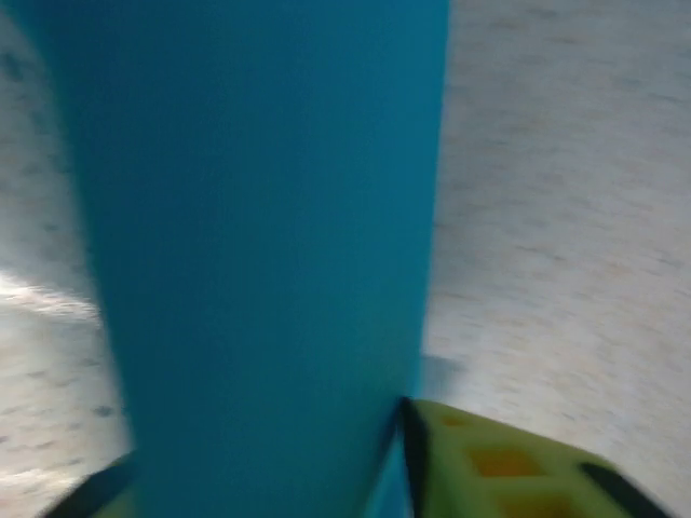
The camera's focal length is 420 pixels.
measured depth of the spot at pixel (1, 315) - 8.5 centimetres
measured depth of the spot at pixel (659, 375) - 17.6 centimetres
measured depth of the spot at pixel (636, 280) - 14.7 centimetres
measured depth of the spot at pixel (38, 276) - 8.4 centimetres
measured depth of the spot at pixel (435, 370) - 13.1 centimetres
